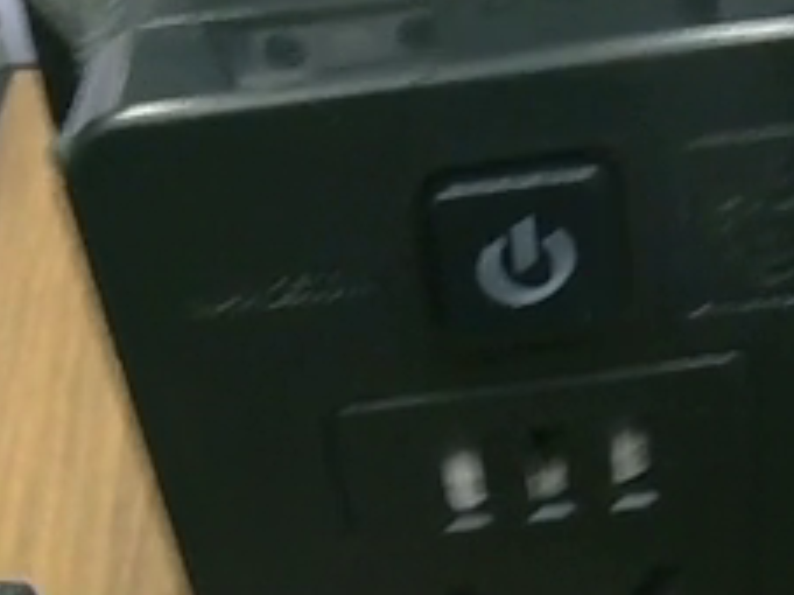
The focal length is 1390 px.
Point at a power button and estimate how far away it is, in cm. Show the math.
Location: (529, 243)
Endpoints: (435, 265), (619, 239)
Span in the image = √((619 − 435)² + (265 − 239)²) = 186 px
Real span ≈ 1.2 cm
Depth = focal length × real span ÷ span in the image = 1390 × 1.2 ÷ 186 = 9.0 cm
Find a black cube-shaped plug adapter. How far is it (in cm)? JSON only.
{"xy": [505, 173], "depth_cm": 8.8}
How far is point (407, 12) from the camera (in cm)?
9.4
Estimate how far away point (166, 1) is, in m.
0.101
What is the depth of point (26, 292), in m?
0.566
